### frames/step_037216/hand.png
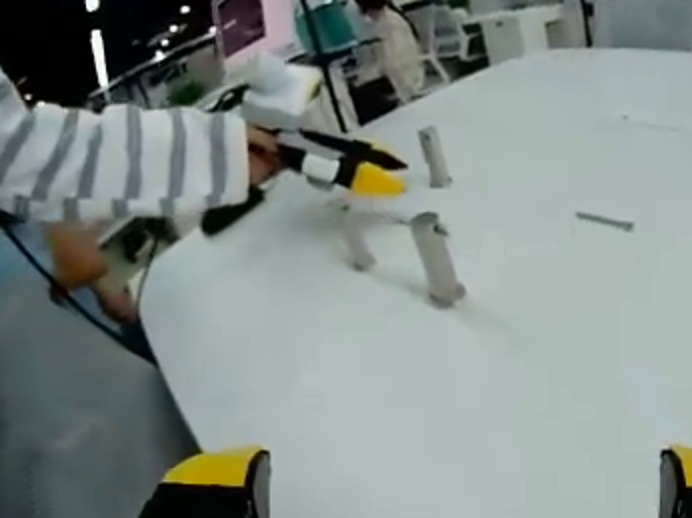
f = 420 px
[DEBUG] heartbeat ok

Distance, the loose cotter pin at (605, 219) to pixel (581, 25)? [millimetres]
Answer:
About 3997 mm, straight-line.
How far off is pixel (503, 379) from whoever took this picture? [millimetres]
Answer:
214 mm, roughly.
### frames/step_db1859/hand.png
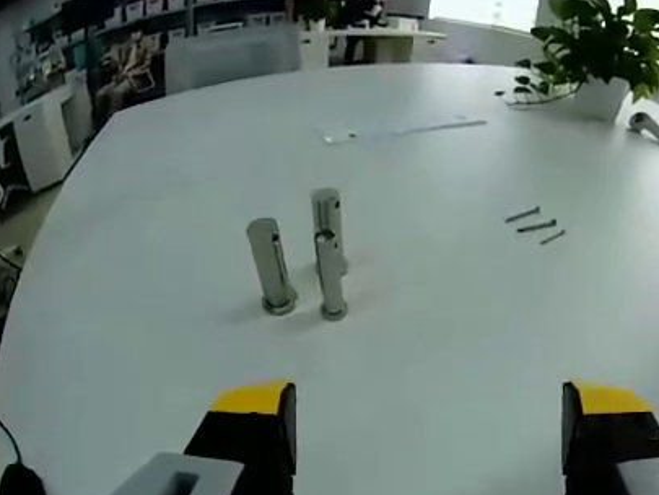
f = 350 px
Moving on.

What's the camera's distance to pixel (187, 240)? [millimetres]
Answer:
The camera is 310 mm from pixel (187, 240).
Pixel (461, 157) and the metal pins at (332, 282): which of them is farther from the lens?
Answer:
It would be pixel (461, 157).
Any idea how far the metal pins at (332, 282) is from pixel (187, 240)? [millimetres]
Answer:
Around 170 mm.
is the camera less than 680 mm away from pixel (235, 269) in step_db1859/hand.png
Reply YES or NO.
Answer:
YES
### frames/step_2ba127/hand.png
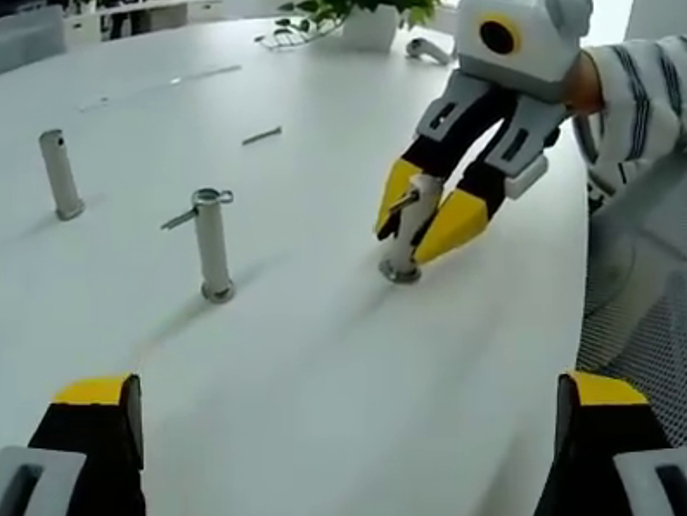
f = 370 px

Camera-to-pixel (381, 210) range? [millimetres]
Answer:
216 mm.
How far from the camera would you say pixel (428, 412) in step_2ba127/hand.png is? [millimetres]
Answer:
It's about 161 mm away.
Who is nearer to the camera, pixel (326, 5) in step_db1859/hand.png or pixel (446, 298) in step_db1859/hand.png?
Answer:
Closer: pixel (446, 298) in step_db1859/hand.png
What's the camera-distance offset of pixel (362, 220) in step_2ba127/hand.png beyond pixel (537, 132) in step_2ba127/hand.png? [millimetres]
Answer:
84 mm more distance.
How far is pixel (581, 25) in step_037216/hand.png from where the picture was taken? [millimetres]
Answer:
3066 mm from the camera.
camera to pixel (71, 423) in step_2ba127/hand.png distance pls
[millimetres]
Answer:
It's about 65 mm away.
